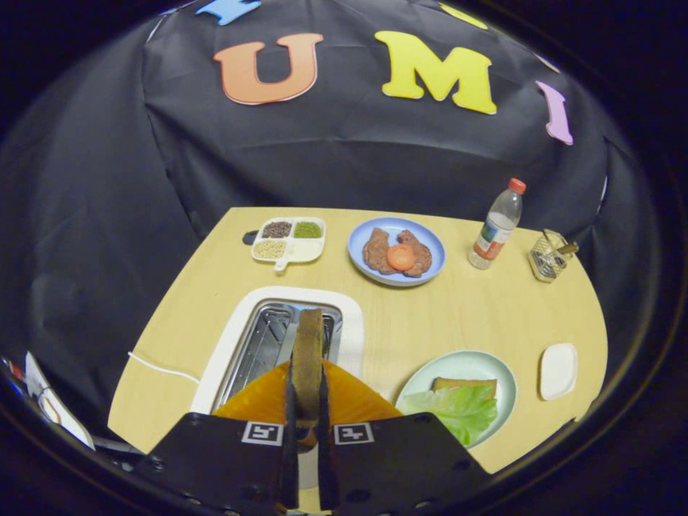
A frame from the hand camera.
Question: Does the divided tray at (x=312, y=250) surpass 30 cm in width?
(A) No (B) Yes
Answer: (A)

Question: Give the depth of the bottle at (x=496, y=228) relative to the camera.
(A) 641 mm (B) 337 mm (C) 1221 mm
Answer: (B)

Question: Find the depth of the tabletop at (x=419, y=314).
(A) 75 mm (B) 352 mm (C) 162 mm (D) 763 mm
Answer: (B)

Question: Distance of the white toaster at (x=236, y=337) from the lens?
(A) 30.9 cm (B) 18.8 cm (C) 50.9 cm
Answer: (B)

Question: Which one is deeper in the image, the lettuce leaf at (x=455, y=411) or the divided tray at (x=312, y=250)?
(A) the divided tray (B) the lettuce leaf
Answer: (A)

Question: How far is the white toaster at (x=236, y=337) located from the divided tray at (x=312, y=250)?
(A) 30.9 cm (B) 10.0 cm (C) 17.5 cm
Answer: (A)

